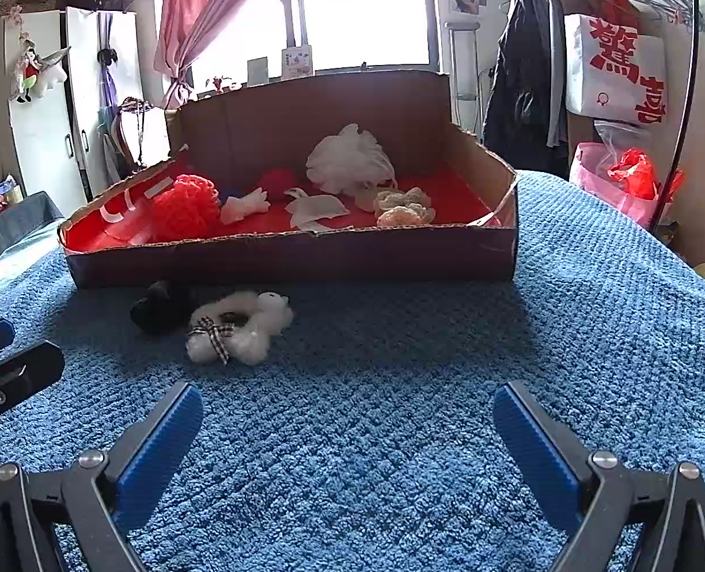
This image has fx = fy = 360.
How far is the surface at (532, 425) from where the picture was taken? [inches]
The surface at (532, 425) has a depth from the camera of 3.2 inches.
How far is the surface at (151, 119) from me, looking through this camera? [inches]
Measured from the camera, the surface at (151, 119) is 64.0 inches away.
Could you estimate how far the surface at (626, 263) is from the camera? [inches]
The camera sees the surface at (626, 263) at a depth of 8.8 inches.
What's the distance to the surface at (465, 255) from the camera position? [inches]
From the look of it, the surface at (465, 255) is 8.1 inches from the camera.
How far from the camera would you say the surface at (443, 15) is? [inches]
The surface at (443, 15) has a depth from the camera of 56.9 inches.
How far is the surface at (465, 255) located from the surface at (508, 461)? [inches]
The surface at (508, 461) lies at a distance from the surface at (465, 255) of about 5.0 inches.
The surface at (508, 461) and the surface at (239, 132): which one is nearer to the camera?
Of the surface at (508, 461) and the surface at (239, 132), the one in front from the camera's view is the surface at (508, 461).
